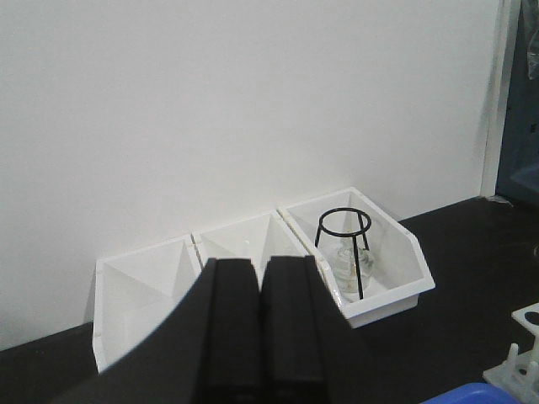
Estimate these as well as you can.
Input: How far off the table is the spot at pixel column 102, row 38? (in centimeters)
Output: 44.4 cm
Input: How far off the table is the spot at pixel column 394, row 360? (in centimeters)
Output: 0.0 cm
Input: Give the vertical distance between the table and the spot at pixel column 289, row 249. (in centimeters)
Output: 9.4 cm
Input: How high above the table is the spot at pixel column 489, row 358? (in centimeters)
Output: 0.0 cm
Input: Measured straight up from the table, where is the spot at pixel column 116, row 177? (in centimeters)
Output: 24.6 cm
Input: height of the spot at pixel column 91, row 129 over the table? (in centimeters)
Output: 32.8 cm
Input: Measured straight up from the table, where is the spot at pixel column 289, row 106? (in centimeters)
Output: 29.5 cm
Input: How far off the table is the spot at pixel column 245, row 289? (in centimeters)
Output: 42.9 cm
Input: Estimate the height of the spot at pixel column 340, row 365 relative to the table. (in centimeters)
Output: 43.5 cm
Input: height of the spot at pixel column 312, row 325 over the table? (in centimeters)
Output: 43.2 cm
